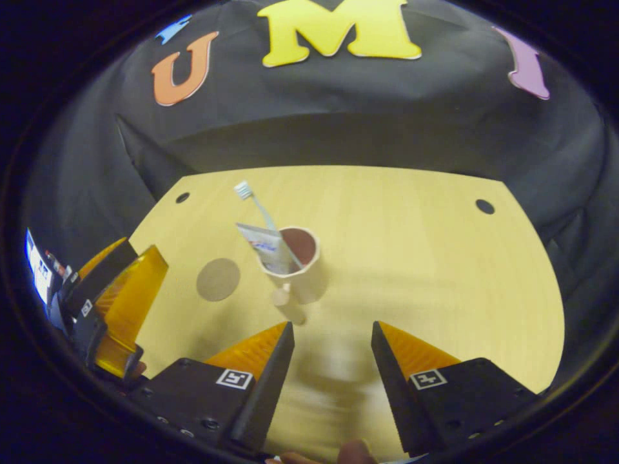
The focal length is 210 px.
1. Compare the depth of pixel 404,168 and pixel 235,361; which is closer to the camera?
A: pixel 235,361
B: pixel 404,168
A
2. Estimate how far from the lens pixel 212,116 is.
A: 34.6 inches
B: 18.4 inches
B
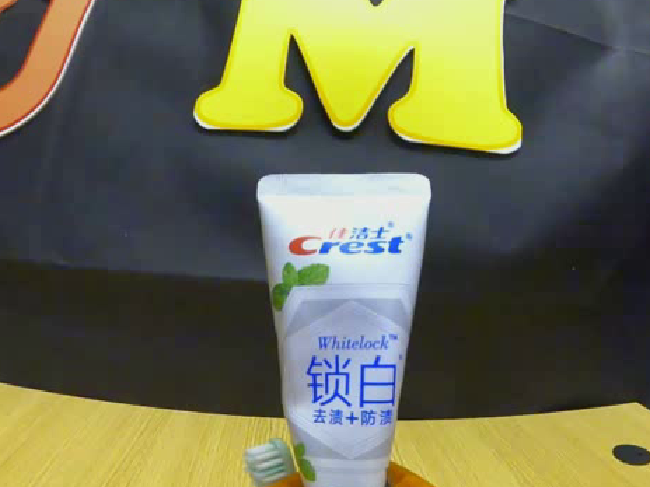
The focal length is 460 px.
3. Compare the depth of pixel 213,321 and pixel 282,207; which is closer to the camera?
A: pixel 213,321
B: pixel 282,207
B
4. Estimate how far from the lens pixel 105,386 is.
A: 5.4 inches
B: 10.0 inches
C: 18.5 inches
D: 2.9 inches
C
